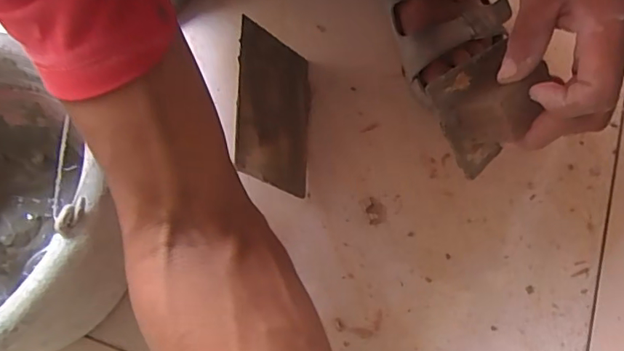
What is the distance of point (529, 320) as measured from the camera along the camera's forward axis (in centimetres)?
38.7

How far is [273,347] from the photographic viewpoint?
260 millimetres

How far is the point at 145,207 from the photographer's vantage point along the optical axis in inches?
10.48

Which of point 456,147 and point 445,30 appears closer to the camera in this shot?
point 456,147

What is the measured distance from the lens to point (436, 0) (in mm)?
491

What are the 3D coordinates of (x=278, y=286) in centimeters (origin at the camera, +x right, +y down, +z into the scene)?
(-1.8, 6.3, 28.2)

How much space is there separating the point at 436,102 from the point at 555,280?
0.20 meters

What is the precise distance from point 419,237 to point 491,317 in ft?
0.29

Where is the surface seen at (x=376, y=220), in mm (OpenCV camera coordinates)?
(59, 40, 440)

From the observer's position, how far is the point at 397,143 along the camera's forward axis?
47.9 cm

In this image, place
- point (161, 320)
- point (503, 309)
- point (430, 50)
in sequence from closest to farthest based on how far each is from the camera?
1. point (161, 320)
2. point (503, 309)
3. point (430, 50)

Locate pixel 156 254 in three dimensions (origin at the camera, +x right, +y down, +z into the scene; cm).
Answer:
(-8.1, 4.2, 26.9)

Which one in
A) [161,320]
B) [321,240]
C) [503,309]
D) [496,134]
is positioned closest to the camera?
[161,320]

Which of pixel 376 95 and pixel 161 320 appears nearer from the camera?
pixel 161 320

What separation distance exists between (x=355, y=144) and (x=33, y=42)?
29.8 centimetres

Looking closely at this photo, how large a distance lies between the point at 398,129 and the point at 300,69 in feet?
0.40

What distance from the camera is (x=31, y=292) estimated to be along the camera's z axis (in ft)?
0.93

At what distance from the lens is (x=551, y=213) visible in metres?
0.42

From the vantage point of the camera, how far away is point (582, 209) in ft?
1.39

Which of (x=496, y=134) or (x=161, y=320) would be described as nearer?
(x=161, y=320)

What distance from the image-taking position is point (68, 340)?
40.0 cm

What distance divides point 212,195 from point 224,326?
0.07 m

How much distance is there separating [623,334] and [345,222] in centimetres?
23.0
